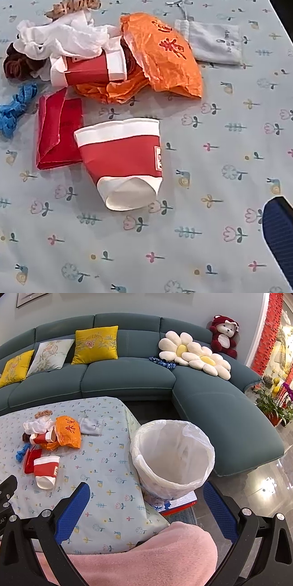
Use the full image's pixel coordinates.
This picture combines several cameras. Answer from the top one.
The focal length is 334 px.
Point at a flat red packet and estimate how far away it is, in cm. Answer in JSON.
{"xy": [57, 139], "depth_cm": 33.3}
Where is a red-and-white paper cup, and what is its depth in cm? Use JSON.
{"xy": [122, 162], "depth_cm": 31.7}
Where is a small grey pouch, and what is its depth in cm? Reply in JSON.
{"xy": [213, 42], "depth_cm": 43.1}
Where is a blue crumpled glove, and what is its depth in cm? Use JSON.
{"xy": [14, 110], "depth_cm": 39.3}
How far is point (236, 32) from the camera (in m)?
0.447
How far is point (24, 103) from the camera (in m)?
0.402
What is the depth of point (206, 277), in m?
0.270
